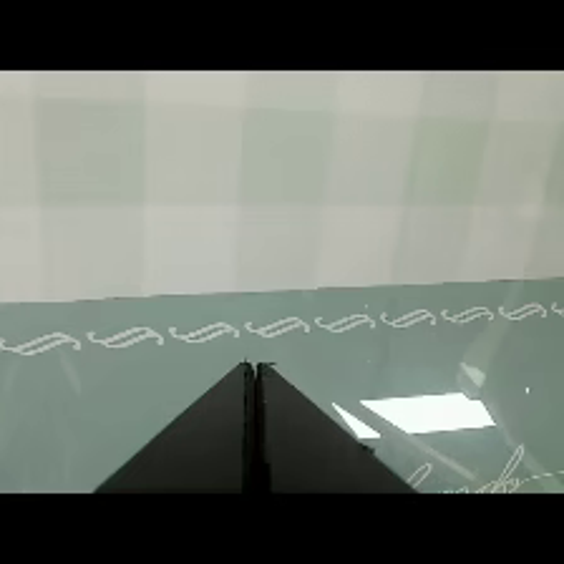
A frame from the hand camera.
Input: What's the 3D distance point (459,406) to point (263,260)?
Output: approximately 15.4 centimeters
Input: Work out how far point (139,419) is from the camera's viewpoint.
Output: approximately 28.2 centimeters
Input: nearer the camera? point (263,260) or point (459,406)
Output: point (263,260)
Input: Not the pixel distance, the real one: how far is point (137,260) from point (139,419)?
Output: approximately 7.9 centimeters
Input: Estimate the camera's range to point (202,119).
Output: approximately 23.7 centimeters
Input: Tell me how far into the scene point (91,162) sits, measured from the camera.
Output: approximately 23.0 centimeters
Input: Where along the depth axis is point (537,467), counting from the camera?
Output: approximately 38.2 centimeters
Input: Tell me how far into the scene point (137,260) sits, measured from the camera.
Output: approximately 25.2 centimeters
